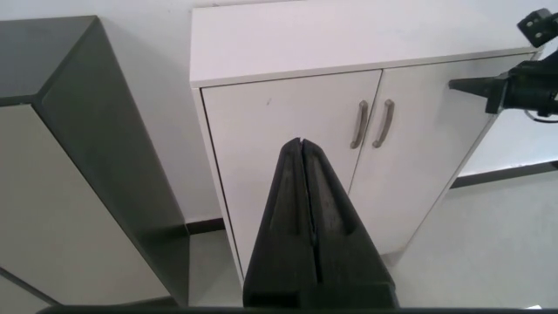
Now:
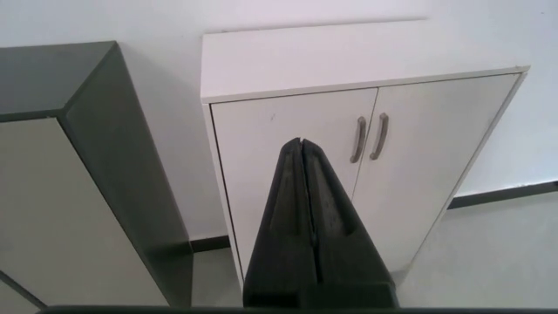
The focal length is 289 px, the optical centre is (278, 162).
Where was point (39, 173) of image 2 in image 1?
[19, 163]
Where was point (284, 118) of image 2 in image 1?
[281, 103]
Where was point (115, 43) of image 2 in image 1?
[96, 18]
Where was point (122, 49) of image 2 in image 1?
[104, 25]
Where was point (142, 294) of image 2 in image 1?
[138, 279]
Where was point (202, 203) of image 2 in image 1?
[197, 186]
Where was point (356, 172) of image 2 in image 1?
[356, 157]
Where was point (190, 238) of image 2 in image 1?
[186, 221]
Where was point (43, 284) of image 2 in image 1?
[35, 273]
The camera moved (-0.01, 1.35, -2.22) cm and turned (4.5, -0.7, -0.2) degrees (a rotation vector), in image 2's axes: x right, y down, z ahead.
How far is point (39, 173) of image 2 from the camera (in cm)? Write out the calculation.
In image 1: (19, 163)
Lens distortion: small
Without the rotation = (19, 163) rotated by (-4.5, 0.7, 0.2) degrees = (24, 185)
Disparity in x = 24 - 39 = -15 px
Pixels from centre = 24 - 278 = -254 px
Depth = (focal length * move right - pixels from centre * move ahead) / disparity = (289 * (-0.01) - (-254) * (-2.22)) / (-15) = (-2.89 - 563.88) / (-15) = -566.77 / (-15) = 37.8 cm
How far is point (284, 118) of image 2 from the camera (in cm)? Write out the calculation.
In image 1: (281, 103)
Lens distortion: small
Without the rotation = (281, 103) rotated by (-4.5, 0.7, 0.2) degrees = (285, 126)
Disparity in y = 126 - 118 = 8 px, too small to triangulate
Depth: about 37.5 cm
